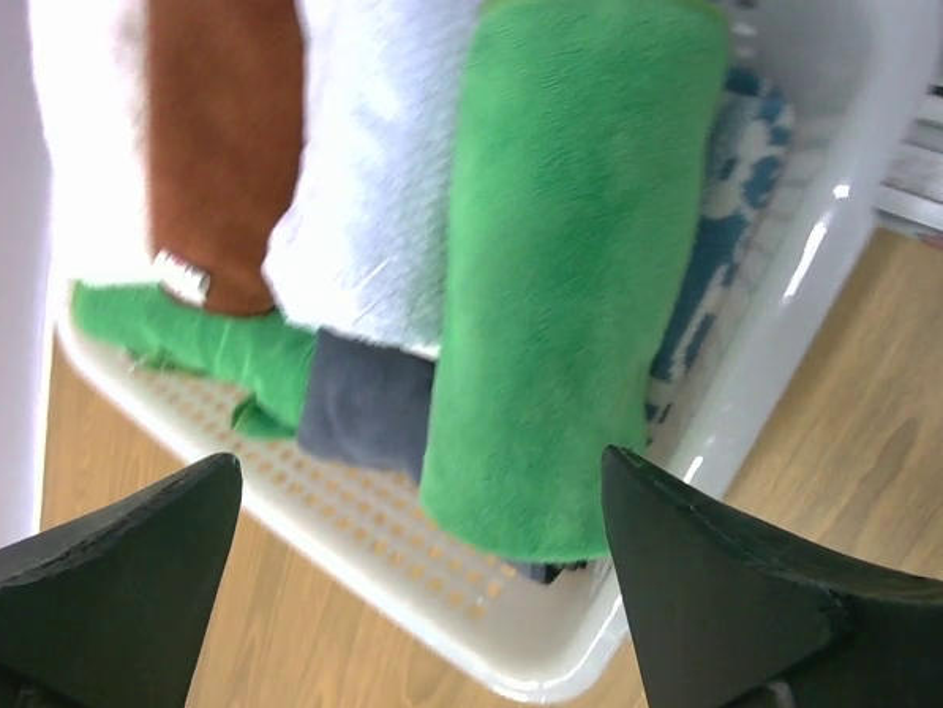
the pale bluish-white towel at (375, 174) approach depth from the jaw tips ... 10.2 centimetres
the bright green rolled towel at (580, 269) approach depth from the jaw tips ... 5.4 centimetres
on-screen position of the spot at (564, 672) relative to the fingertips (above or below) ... Below
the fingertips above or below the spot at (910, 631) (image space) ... Above
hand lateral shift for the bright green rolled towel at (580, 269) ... Right by 4.4 centimetres
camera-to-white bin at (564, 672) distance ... 22.5 centimetres
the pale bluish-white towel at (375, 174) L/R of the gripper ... Left
